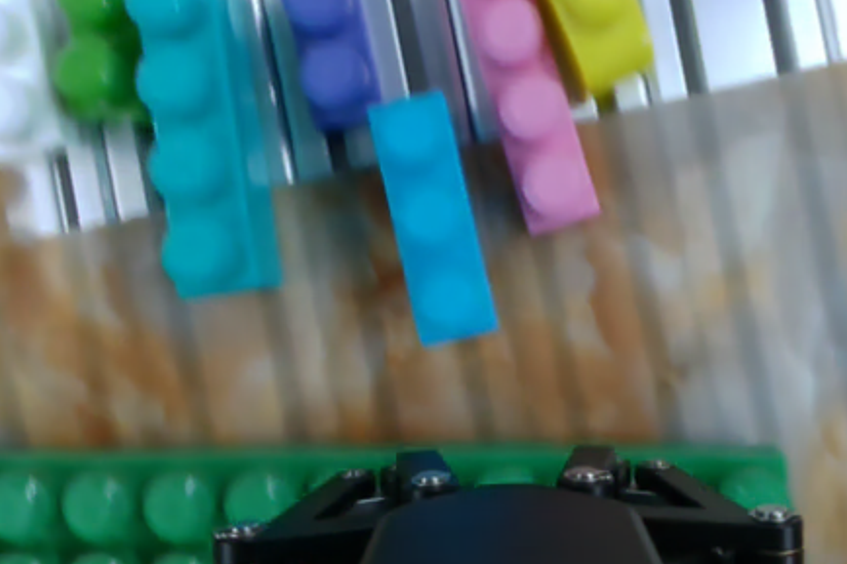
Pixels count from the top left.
Looking at the blue brick at (412, 127), how wide is it? I need it in mm. No need to be exact. Digits only.
29
distance from camera to the yellow brick at (598, 30)? I need it in mm. No need to be exact. Digits only.
345
In the real world, how long is the blue brick at (412, 127)? I need it in mm. No need to be exact. Digits only.
93
what depth is the long pink brick at (555, 186) at
I need it in mm. No need to be exact. Digits only.
346
Can you tell how far the blue brick at (412, 127) is from the camera? I need it in mm. No need to be exact. Digits only.
332
